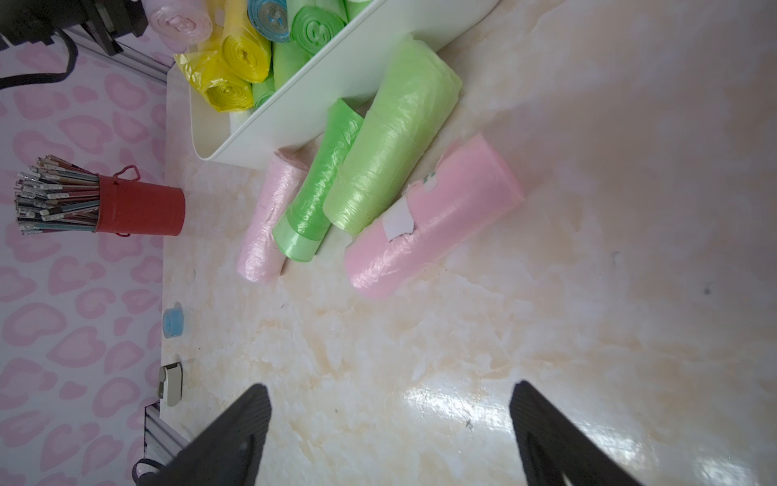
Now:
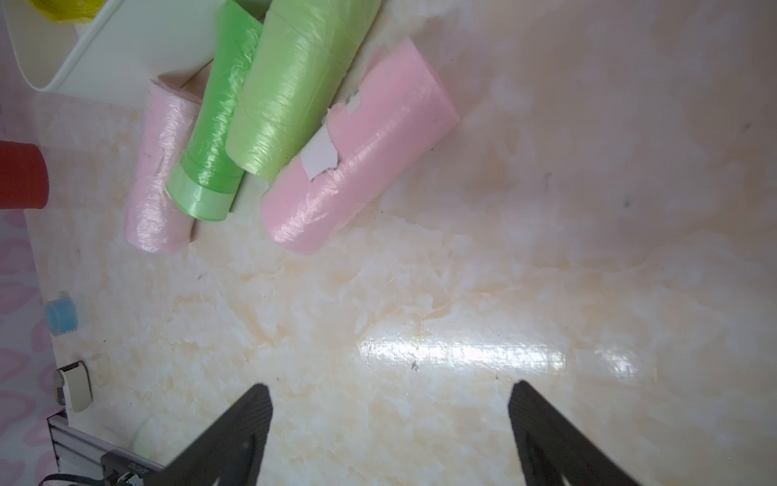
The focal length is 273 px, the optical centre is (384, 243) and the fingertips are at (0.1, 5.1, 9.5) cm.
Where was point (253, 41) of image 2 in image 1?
[353, 129]
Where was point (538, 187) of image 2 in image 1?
[604, 263]
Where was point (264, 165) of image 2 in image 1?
[350, 223]
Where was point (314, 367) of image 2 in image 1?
[370, 405]
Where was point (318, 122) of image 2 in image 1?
[398, 192]
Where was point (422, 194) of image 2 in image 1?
[486, 258]
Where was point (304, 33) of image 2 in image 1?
[395, 127]
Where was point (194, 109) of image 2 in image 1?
[301, 174]
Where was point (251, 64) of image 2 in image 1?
[350, 146]
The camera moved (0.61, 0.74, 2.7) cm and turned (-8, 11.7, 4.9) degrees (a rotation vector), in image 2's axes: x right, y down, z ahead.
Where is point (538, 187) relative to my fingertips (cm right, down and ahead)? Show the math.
In image 1: (604, 263)
Lens distortion: small, but non-square pixels can throw off triangulation
Estimated depth ≈ 15.5 cm
Right of the camera ≈ 8.8 cm
Down from the camera ≈ -3.0 cm
From the fingertips = (right, down, depth) - fingertips = (8.8, -3.0, 15.5) - (0.1, 5.1, 9.5) = (8.7, -8.1, 6.0) cm
Would the fingertips close on that exact spot? no
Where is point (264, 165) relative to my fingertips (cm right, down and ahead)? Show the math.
In image 1: (350, 223)
Lens distortion: small, but non-square pixels can throw off triangulation
Estimated depth ≈ 18.2 cm
Right of the camera ≈ -8.0 cm
Down from the camera ≈ -4.8 cm
From the fingertips = (right, down, depth) - fingertips = (-8.0, -4.8, 18.2) - (0.1, 5.1, 9.5) = (-8.1, -9.9, 8.7) cm
Would the fingertips close on that exact spot? no
